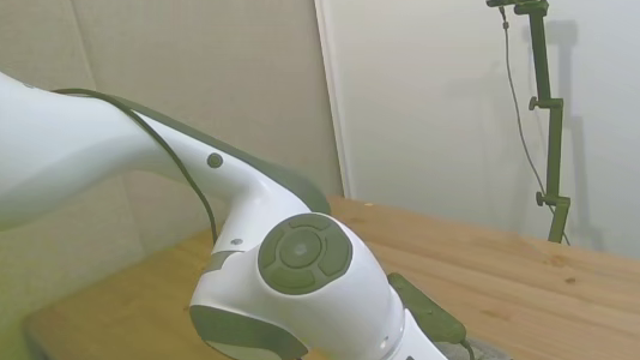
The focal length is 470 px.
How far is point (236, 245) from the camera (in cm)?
41.7
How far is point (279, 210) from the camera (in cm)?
44.1
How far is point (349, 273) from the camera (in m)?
0.344
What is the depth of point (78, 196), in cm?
36.1
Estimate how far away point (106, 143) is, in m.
0.359
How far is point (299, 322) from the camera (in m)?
0.356
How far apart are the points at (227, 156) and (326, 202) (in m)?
0.111
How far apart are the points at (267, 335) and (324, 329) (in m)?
0.048
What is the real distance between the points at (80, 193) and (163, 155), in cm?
7.1
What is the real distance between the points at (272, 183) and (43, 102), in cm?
19.8
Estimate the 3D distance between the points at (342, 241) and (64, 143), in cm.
21.1
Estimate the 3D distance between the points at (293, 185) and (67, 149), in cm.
19.5
